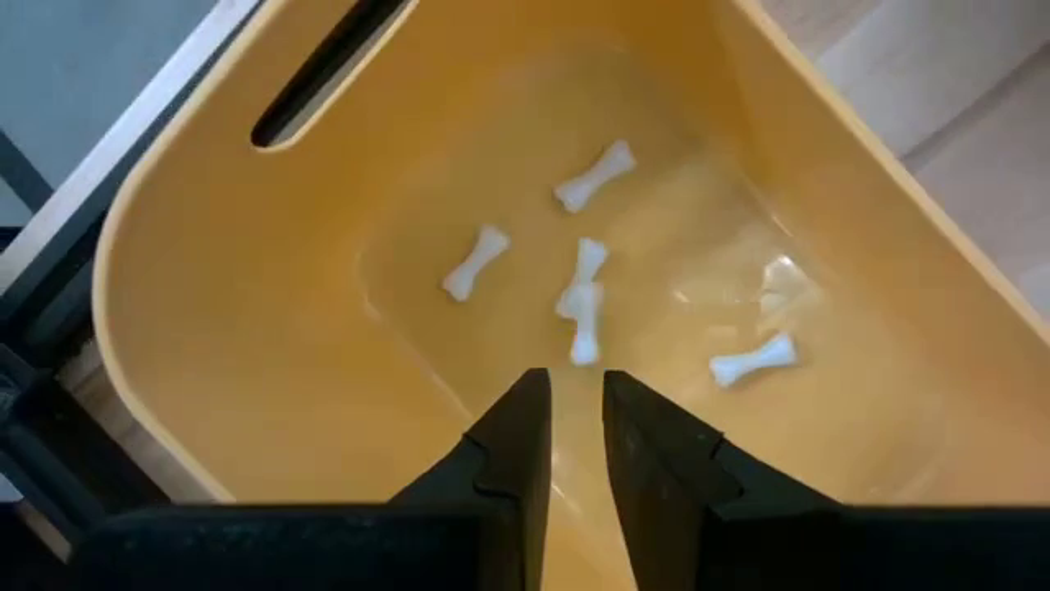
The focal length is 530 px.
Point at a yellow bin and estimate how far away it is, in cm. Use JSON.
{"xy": [215, 355], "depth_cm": 11.9}
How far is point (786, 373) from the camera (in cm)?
16.1
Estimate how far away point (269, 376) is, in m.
0.130
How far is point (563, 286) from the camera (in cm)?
16.4
